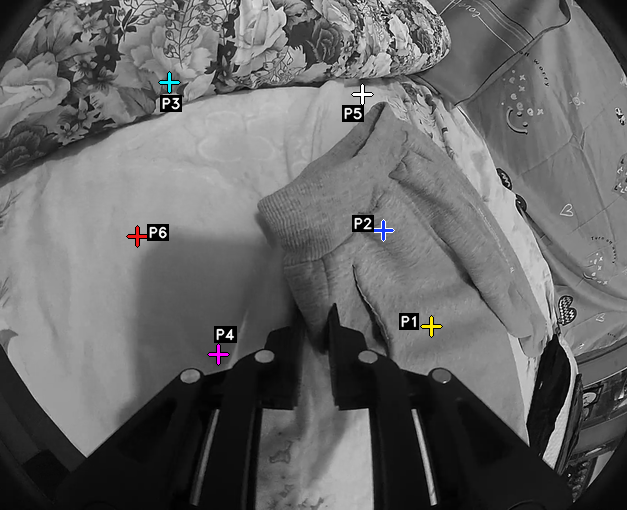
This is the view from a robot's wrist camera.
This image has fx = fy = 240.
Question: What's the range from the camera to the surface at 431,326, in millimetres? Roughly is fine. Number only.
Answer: 152

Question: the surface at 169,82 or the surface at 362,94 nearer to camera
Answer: surface at 169,82

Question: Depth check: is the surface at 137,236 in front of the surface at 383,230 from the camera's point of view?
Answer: yes

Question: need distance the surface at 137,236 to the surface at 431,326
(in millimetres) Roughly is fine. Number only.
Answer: 192

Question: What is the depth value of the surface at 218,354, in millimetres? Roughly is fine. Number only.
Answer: 97

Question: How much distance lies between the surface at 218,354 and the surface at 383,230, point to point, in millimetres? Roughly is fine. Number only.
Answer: 122

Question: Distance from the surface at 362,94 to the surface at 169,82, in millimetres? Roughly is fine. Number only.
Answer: 260

